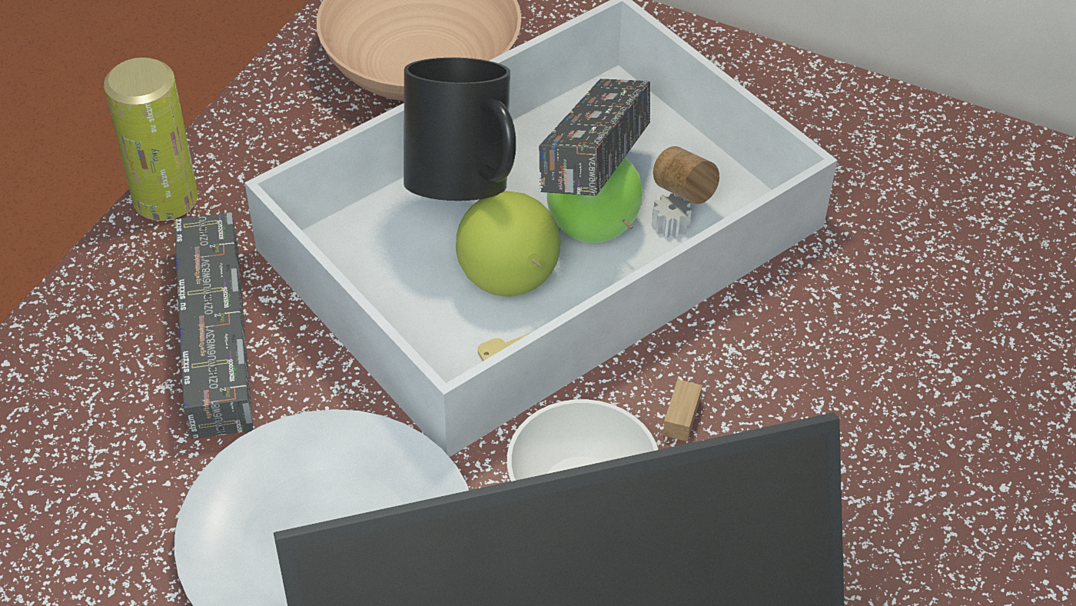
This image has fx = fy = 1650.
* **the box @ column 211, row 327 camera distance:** 1.2 m.
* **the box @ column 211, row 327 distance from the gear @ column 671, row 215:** 0.4 m.
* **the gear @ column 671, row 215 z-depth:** 1.3 m.
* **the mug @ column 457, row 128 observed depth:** 1.2 m.
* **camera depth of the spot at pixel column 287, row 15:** 2.8 m.
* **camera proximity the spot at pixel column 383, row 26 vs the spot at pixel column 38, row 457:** The spot at pixel column 38, row 457.
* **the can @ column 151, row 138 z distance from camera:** 1.3 m.
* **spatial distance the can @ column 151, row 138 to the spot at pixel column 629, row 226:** 0.4 m.
